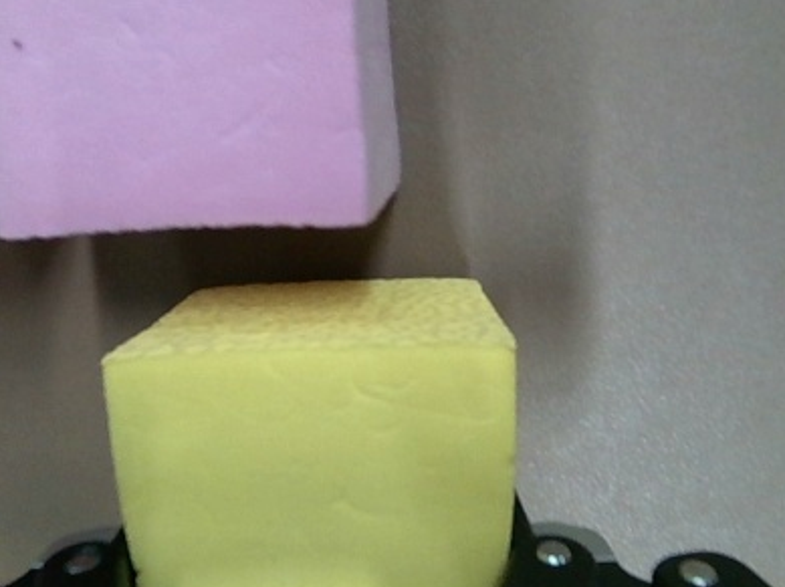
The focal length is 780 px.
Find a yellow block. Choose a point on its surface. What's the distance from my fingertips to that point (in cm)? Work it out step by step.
Where the fingertips would meet: pixel (338, 477), depth ≈ 16.4 cm
Yellow block: pixel (315, 432), depth ≈ 11.0 cm
Ahead = object depth − fingertip depth = 11.0 − 16.4 = -5.4 cm
Right of the fingertips ≈ 0.0 cm
Down from the fingertips ≈ -2.6 cm
Total distance = √(ahead² + right² + down²) = √((-5.4)² + 0.0² + (-2.6)²) = 6.0 cm
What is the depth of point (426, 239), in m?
0.18
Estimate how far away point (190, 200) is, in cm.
11.8
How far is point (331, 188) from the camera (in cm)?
11.6
